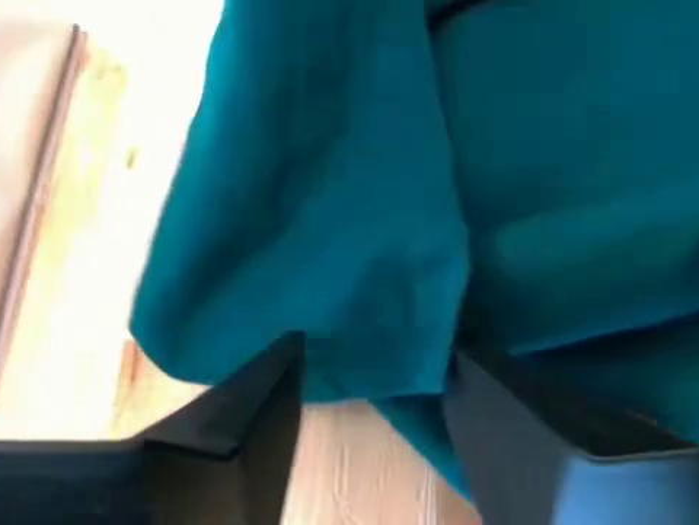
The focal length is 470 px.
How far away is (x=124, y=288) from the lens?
20.7 cm

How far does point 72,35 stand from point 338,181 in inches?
12.38

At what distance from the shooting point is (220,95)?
127 mm

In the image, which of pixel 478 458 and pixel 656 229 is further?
pixel 656 229

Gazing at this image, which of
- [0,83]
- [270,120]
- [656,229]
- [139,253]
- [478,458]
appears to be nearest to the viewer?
[478,458]

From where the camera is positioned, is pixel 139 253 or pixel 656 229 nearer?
pixel 656 229

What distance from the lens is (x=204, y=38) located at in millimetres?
250

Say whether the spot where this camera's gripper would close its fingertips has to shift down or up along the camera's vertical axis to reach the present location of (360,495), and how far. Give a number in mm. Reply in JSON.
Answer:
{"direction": "down", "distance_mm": 43}

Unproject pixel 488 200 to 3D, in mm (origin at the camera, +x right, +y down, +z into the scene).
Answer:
(36, -16, 125)

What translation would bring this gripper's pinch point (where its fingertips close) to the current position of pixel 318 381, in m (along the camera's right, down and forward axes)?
(-0.014, 0.008, 0.003)

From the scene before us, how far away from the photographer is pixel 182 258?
0.411 feet

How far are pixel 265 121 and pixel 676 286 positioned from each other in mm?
106

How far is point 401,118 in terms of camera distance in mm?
132

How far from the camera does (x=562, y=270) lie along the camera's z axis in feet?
0.35

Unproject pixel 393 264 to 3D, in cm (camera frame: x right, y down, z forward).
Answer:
(1.1, 0.1, 11.5)

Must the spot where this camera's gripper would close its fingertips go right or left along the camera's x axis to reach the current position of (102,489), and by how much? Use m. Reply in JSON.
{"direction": "left", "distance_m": 0.025}

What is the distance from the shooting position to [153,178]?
226mm

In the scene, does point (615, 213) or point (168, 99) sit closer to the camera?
point (615, 213)

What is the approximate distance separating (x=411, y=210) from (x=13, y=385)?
217mm

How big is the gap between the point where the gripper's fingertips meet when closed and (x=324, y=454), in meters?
0.05

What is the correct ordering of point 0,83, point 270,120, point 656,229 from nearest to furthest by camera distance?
point 656,229 → point 270,120 → point 0,83

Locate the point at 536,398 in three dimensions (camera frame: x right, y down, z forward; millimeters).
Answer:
(28, 21, 72)

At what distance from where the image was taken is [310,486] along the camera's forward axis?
0.14 m

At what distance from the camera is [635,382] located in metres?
0.10

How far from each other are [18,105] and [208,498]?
12.53 inches

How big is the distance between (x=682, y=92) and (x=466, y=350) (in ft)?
0.29

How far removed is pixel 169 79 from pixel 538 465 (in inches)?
10.14
